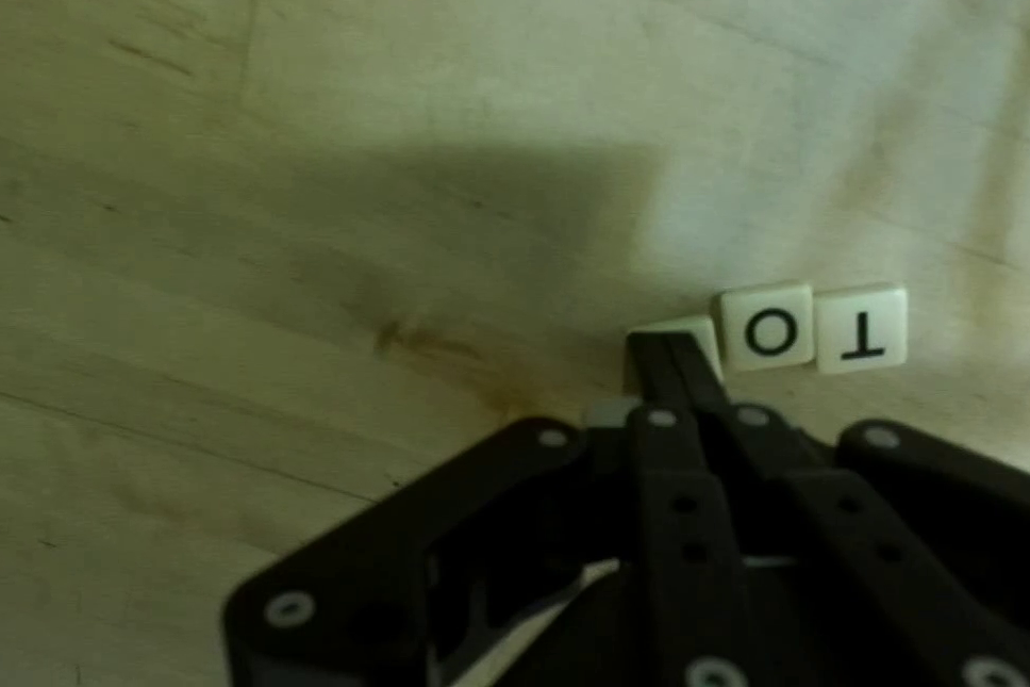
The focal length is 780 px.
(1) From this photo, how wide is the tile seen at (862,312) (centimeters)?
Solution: 1.9 centimetres
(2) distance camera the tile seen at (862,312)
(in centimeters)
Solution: 16.7 centimetres
